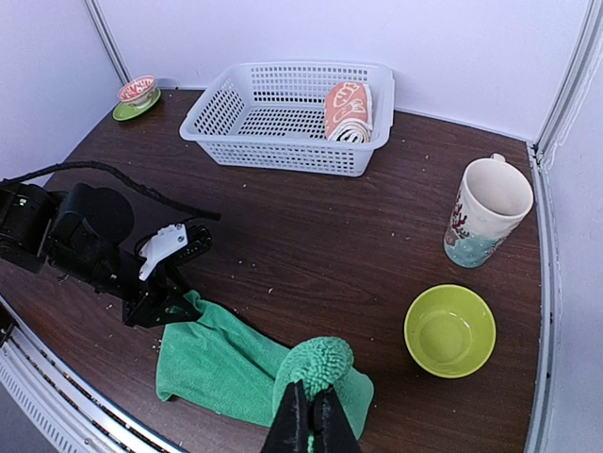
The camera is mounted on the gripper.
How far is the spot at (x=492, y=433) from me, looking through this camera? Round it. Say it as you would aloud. twenty-nine centimetres
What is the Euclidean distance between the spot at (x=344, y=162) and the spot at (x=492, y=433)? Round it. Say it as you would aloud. forty-four centimetres
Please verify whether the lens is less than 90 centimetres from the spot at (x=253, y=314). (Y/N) Y
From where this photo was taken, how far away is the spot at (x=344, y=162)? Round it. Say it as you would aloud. forty-nine centimetres
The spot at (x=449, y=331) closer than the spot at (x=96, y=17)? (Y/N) Y
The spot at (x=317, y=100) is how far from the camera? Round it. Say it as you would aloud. sixty-five centimetres
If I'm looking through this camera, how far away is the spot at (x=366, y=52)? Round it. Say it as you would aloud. fifty-eight centimetres
